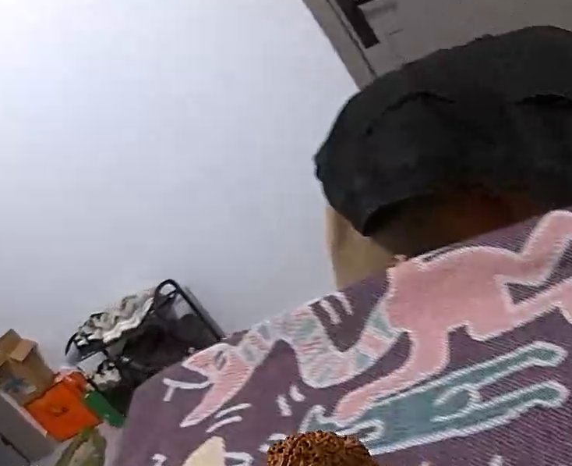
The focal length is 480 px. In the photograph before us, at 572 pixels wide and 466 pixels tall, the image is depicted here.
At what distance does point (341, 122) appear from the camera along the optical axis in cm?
69.8

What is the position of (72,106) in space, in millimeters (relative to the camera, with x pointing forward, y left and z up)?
(1720, 810, 539)

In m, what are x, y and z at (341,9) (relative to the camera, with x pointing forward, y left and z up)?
(1.453, -0.176, 0.744)

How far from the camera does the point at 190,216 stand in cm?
186.7

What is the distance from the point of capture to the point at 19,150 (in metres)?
1.82

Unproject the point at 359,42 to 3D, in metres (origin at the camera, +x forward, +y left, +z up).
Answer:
(1.493, -0.234, 0.641)

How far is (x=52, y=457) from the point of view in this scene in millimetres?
2339

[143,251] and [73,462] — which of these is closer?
[143,251]

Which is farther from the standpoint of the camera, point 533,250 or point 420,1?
point 420,1

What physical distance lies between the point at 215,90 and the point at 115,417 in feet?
5.30

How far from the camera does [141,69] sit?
5.372ft

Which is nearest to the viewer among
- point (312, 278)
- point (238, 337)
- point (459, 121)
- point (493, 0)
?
point (238, 337)

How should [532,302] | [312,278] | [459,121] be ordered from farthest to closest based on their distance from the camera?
[312,278] > [459,121] > [532,302]

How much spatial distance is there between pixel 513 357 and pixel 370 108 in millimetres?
436

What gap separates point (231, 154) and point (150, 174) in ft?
1.07

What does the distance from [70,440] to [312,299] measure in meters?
1.68

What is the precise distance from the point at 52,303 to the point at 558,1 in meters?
2.47

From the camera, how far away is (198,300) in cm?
203.8

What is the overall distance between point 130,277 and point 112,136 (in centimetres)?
63.5

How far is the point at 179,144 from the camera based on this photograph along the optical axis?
1748 millimetres

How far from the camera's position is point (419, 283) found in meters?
0.43

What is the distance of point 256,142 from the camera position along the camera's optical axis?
1708 mm

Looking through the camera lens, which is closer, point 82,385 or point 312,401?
point 312,401
